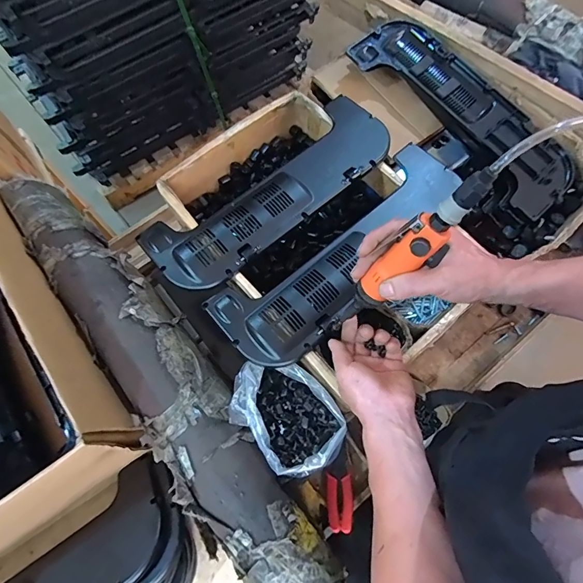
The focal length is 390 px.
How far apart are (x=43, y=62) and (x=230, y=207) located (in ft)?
2.903

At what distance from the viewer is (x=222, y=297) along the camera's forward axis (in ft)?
2.032

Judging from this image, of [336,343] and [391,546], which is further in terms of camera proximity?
[336,343]

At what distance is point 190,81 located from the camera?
1551 mm

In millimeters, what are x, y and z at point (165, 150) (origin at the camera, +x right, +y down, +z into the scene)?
(-545, -610, 1692)

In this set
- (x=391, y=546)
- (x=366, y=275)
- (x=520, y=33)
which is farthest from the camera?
(x=520, y=33)

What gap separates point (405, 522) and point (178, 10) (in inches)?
56.24

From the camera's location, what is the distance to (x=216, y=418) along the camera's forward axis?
0.553 meters

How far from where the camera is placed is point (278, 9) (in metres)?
1.622

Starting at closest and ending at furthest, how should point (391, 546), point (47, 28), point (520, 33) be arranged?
1. point (391, 546)
2. point (520, 33)
3. point (47, 28)

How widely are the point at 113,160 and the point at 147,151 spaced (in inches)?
5.90

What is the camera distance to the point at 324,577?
498mm

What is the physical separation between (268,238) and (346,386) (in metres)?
0.281

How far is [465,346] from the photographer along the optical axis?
81.7cm

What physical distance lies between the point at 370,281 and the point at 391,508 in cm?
24.3

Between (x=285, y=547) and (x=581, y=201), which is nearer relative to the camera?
(x=285, y=547)

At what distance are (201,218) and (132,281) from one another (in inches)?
8.63

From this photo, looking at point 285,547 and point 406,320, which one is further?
point 406,320

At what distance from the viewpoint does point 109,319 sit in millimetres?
602

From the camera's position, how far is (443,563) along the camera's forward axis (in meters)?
0.365

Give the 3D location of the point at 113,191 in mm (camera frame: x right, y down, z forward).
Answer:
(-739, -417, 1620)

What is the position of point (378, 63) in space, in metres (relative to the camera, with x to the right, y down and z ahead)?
(0.173, -0.455, 0.778)

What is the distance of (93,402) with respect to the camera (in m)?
0.535
